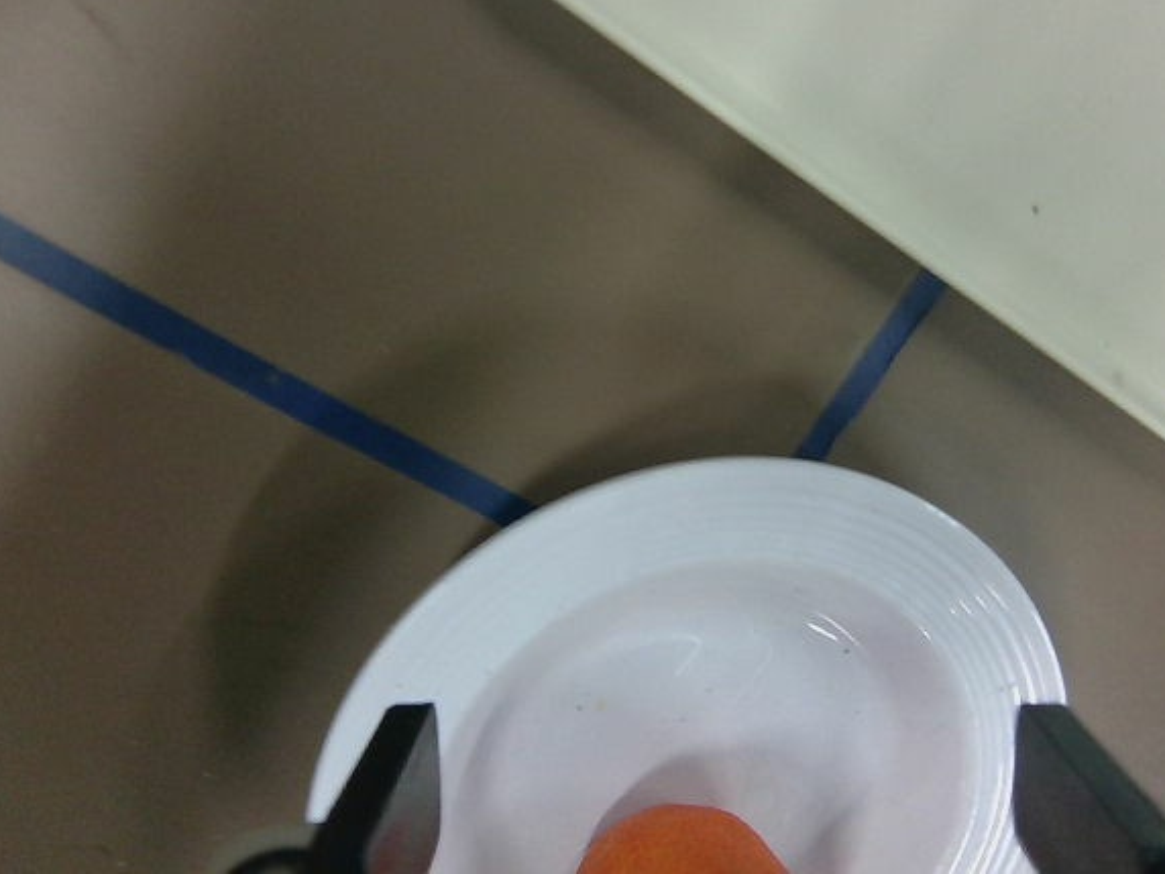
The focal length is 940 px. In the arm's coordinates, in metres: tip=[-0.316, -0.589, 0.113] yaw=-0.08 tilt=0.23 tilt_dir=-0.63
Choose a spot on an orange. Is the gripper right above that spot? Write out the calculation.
Orange: pixel (664, 838)
Going straight down, the gripper lands at: (633, 545)
Gap right in the picture ≈ 0.007 m
Gap up in the picture ≈ -0.091 m
Picture right, in the arm's axes = (cos(yaw), sin(yaw)) = (cos(-0.08), sin(-0.08)) = (0.997, -0.080)
Picture up, in the arm's axes = (-sin(yaw), cos(yaw)) = (0.080, 0.997)
Move = gap right · picture right + gap up · picture up = 0.007 · (0.997, -0.080) + (-0.091) · (0.080, 0.997) = (0.000, -0.091) m
Goal = tip + move = (-0.316, -0.589) + (0.000, -0.091) = (-0.316, -0.680) m
Distance to move = √(0.000² + (-0.091)²) = 0.091 m
Lined up (within 0.02 m)? 0.091 ≥ 0.02, so no
